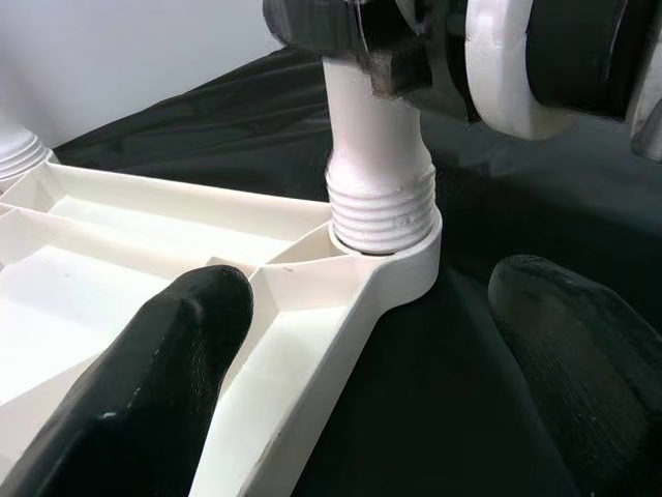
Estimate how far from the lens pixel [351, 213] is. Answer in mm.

I'd say 175 mm.

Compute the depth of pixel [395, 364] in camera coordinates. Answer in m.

It's about 0.168 m away.

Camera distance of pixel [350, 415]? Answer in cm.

15.4 cm, roughly.

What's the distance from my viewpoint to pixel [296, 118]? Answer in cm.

It's 37.6 cm away.

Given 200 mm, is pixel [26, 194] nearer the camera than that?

no

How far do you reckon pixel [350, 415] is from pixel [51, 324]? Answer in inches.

6.5 in or so.

